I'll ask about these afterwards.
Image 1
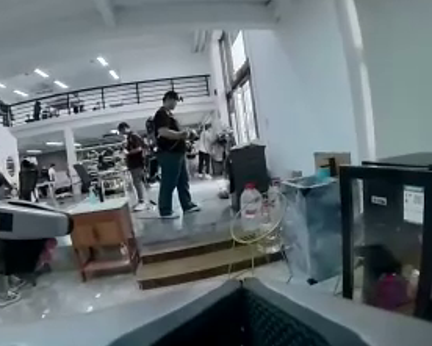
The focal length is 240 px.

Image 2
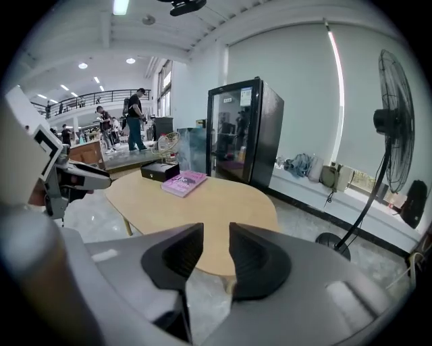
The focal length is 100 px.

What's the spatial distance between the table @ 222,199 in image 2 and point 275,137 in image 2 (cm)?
63

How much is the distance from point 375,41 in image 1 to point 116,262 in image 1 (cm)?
322

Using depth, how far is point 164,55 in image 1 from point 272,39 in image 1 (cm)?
297

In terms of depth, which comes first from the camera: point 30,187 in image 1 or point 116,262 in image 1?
point 116,262 in image 1

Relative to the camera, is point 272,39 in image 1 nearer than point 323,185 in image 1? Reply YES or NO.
NO

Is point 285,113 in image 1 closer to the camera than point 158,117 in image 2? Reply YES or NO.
NO

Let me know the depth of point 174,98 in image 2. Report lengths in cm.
276

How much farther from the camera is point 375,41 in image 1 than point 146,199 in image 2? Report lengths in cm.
105

